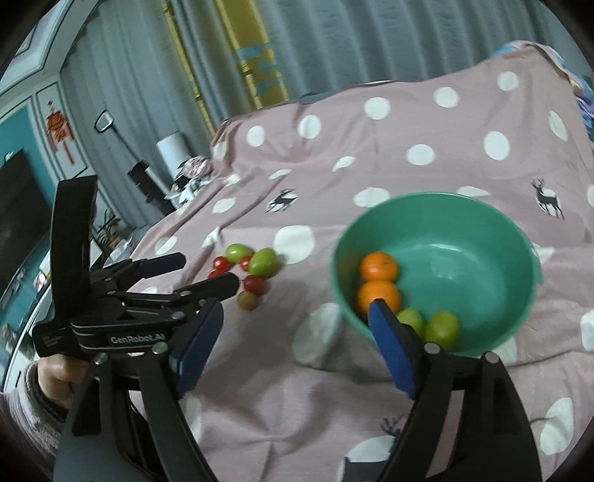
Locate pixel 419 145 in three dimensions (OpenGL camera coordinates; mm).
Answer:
(292, 235, -459)

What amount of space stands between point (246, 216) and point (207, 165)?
19.39 inches

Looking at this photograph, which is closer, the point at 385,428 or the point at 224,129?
the point at 385,428

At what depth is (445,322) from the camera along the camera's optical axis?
0.530ft

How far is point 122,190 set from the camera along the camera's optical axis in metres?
1.701

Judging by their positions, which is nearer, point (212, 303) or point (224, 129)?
point (212, 303)

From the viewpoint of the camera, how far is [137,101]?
1.068m

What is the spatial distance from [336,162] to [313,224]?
0.872 ft

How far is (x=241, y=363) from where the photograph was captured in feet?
0.746

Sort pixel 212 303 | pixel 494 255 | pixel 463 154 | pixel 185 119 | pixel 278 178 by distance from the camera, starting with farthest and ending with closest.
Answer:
pixel 185 119 > pixel 278 178 > pixel 463 154 > pixel 494 255 > pixel 212 303

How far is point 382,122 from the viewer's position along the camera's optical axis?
0.506m

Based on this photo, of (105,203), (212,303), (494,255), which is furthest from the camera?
(105,203)

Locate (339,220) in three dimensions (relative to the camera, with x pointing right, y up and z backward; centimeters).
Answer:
(7.1, 3.9, -38.8)

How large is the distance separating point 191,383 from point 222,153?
0.772 m

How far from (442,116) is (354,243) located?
0.458 metres

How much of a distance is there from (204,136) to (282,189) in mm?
1008

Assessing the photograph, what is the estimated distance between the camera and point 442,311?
0.174 m

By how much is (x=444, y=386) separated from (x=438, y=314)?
0.495 ft

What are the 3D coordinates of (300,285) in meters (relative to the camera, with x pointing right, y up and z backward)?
(0.002, -0.056, -0.294)

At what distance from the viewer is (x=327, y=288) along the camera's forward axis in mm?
254

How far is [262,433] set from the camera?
0.133 metres

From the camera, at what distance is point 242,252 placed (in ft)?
1.210
